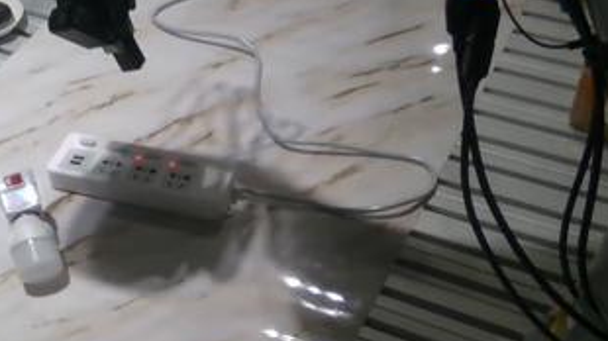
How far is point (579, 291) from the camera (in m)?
0.713
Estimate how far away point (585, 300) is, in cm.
70.6
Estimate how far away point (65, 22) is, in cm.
75.8
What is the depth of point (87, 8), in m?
0.787
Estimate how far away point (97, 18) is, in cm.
80.1
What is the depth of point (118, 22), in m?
0.828
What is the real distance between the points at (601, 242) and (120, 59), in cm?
44.5
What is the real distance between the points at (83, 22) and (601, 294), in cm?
47.6
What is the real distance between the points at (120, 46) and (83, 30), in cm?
6.0
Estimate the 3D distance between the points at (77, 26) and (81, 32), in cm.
0.8
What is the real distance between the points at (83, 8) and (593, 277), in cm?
47.9
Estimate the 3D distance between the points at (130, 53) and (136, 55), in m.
0.019
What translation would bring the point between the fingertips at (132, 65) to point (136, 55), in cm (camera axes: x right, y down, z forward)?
0.4, -0.8, -0.4
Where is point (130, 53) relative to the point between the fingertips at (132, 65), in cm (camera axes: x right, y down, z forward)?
0.1, -0.6, -2.2
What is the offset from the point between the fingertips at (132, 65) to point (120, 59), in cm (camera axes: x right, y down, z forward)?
-0.8, -0.1, -2.3
